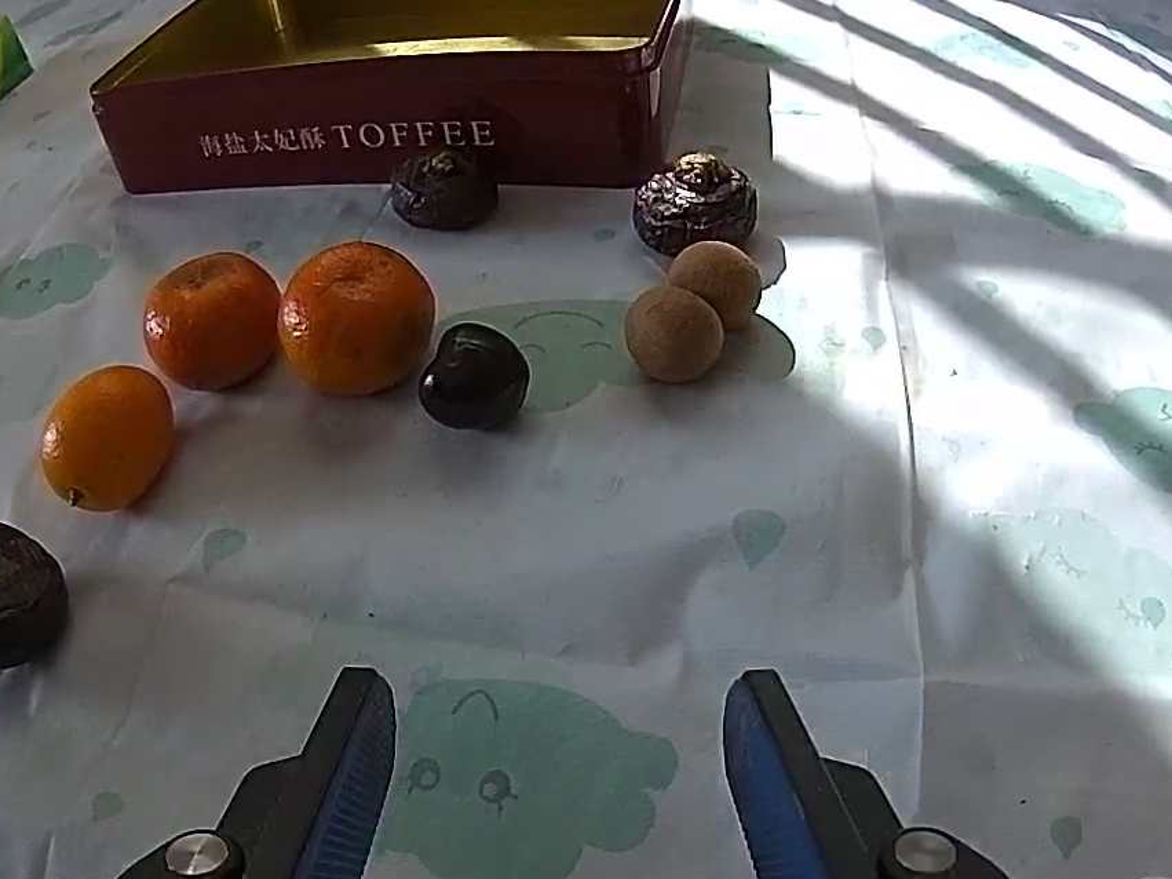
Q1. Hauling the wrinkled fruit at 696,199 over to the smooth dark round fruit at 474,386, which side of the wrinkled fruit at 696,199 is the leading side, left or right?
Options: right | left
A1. left

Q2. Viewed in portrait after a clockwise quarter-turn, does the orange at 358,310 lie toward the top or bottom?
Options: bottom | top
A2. top

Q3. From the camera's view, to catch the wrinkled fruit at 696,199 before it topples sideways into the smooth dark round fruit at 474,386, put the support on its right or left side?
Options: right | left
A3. left

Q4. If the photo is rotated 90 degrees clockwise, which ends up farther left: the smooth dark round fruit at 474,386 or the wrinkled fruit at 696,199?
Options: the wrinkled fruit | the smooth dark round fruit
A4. the smooth dark round fruit

